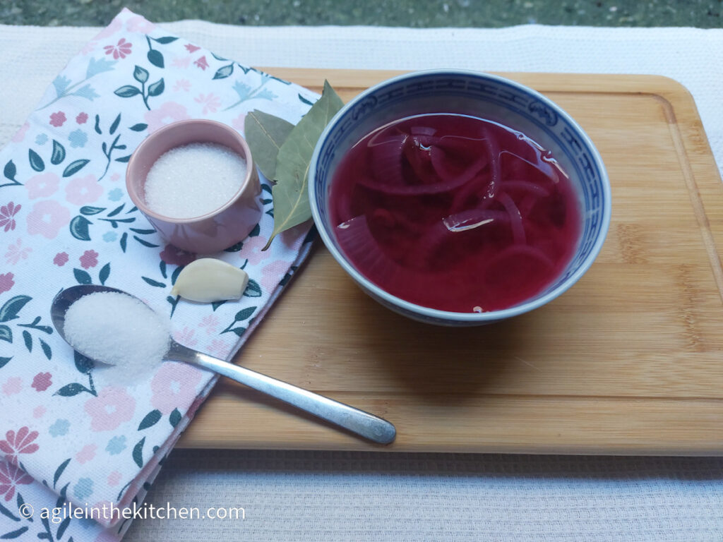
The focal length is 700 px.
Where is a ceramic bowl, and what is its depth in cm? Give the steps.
Location: (482, 106)
Endpoints: (322, 134), (608, 195)
Apparent size = sqrt((608 - 322)**2 + (195 - 134)**2) = 292 px
Real size ~ 12.6 cm
Depth = focal length * real size / apparent size = 700 * 12.6 / 292 = 30.2 cm
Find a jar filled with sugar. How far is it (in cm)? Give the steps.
Location: (197, 184)
Endpoints: (147, 137), (247, 235)
Apparent size = sqrt((247 - 147)**2 + (235 - 137)**2) = 140 px
Real size ~ 6.4 cm
Depth = focal length * real size / apparent size = 700 * 6.4 / 140 = 32.0 cm
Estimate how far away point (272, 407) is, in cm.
30.5
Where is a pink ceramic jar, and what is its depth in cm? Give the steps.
Location: (208, 223)
Endpoints: (156, 130), (237, 242)
Apparent size = sqrt((237 - 156)**2 + (242 - 130)**2) = 138 px
Real size ~ 6.2 cm
Depth = focal length * real size / apparent size = 700 * 6.2 / 138 = 31.4 cm
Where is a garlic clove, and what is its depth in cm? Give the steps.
Location: (210, 281)
Endpoints: (174, 284), (248, 279)
Apparent size = sqrt((248 - 174)**2 + (284 - 279)**2) = 74 px
Real size ~ 3.3 cm
Depth = focal length * real size / apparent size = 700 * 3.3 / 74 = 31.2 cm
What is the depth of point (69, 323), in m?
0.302
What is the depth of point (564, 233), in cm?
29.5
